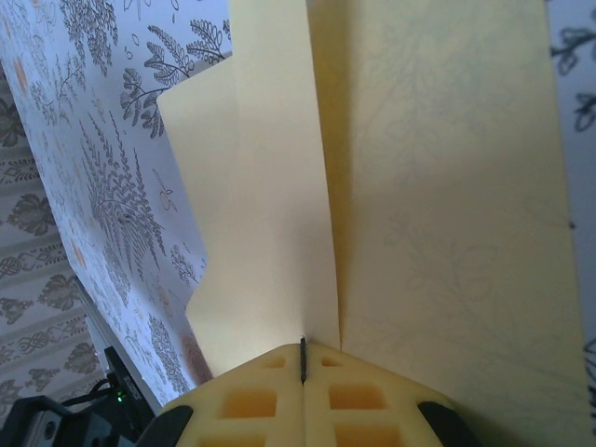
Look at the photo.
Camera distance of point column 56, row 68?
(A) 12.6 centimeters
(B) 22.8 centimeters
B

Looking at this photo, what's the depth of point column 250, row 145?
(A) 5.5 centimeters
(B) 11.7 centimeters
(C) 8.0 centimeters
C

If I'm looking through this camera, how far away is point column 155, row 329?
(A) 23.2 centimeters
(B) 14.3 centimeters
A

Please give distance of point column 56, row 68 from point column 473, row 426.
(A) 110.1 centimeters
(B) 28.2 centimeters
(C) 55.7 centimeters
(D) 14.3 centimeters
B

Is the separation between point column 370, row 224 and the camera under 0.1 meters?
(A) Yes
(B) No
A

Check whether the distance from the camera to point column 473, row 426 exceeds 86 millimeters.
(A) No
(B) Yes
A

